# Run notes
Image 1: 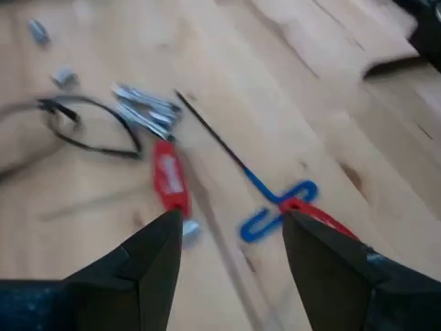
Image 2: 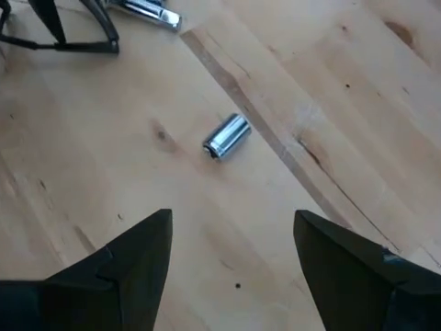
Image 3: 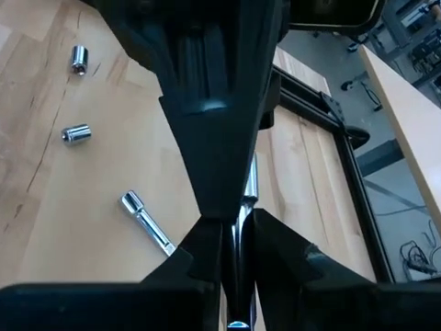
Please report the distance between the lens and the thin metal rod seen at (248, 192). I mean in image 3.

Estimated at 102mm.

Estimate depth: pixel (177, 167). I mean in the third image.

It's roughly 317mm from the lens.

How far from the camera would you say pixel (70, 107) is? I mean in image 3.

I'd estimate 273mm.

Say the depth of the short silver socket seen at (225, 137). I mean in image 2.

The short silver socket seen at (225, 137) sits about 168mm away.

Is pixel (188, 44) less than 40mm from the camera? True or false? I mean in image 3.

false

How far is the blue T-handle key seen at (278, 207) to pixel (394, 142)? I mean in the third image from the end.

About 137mm.

